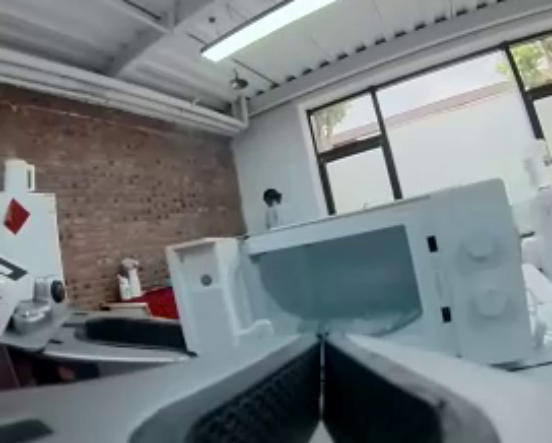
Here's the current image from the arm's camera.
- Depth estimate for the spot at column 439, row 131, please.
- 2.93 m.
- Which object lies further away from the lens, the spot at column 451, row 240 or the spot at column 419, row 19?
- The spot at column 419, row 19.
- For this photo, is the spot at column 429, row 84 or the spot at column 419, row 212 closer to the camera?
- The spot at column 419, row 212.
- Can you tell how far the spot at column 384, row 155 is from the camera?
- 3.27 m.
